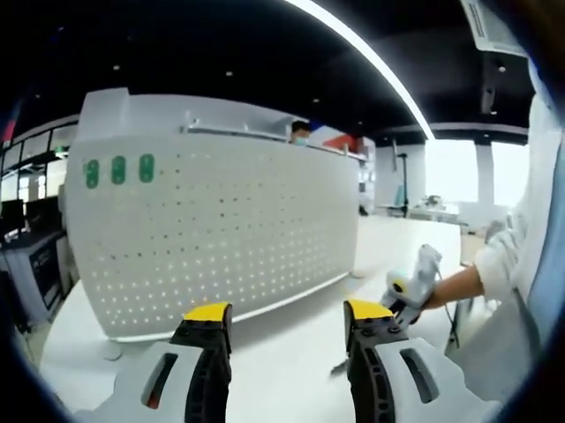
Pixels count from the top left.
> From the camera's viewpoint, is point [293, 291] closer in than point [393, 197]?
Yes.
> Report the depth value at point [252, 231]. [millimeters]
Approximately 353 mm.
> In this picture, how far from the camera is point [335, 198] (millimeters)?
Approximately 487 mm.
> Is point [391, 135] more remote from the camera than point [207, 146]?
Yes.
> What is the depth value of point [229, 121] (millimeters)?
Approximately 2601 mm.
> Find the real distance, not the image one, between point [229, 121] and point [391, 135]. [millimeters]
Approximately 4352 mm.
